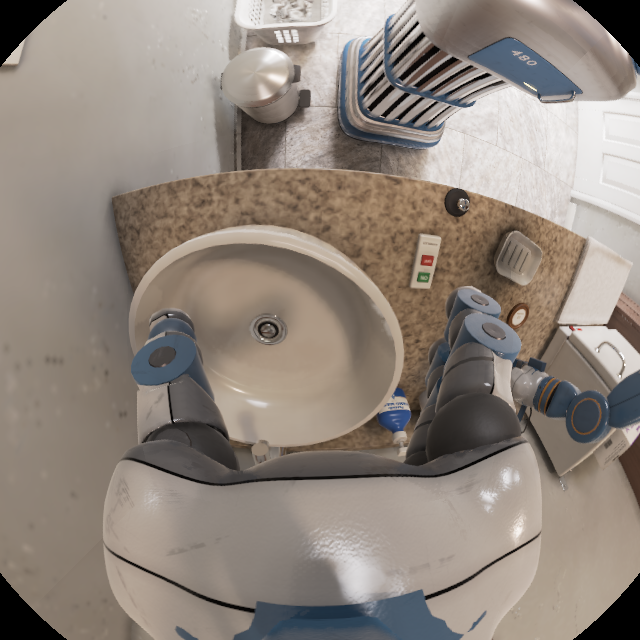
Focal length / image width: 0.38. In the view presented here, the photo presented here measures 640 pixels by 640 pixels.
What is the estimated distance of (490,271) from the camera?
38.5cm

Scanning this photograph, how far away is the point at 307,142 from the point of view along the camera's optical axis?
92.3 cm

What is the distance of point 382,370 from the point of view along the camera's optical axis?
0.361 metres

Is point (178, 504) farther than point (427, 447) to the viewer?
No

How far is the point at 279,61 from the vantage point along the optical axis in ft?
1.513

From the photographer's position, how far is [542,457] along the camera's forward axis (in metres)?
0.428

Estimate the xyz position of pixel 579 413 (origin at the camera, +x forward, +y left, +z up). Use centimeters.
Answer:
(16.6, -32.5, -11.7)

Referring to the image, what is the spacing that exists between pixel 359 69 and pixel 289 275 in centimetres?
91.4

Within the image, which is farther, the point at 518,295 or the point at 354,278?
the point at 518,295

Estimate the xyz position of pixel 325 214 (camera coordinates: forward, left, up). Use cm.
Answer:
(33.4, -0.8, 15.3)

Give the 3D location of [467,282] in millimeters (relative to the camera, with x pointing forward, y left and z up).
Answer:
(398, -275, 70)

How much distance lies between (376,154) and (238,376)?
3.625ft

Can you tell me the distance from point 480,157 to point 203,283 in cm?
143.6

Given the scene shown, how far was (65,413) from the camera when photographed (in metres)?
0.198

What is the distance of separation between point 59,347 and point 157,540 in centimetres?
38.6

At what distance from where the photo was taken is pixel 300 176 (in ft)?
0.988

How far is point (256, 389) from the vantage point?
0.489m

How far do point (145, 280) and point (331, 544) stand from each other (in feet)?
0.981

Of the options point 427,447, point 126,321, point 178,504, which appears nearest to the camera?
point 178,504

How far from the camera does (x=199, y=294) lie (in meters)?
0.369

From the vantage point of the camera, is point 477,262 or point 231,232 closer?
point 231,232

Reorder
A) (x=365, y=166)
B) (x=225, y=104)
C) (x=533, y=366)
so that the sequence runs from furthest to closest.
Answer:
(x=365, y=166) > (x=225, y=104) > (x=533, y=366)

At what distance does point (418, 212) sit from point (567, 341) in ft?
1.855
